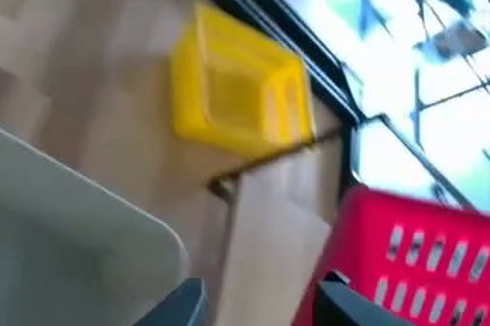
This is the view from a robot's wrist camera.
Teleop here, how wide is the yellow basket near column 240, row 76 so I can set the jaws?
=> 16.5 centimeters.
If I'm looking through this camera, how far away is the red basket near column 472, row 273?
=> 20.5 centimeters.
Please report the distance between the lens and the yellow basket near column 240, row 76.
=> 51.0 centimeters.
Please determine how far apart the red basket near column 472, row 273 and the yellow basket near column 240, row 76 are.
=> 36.6 centimeters.
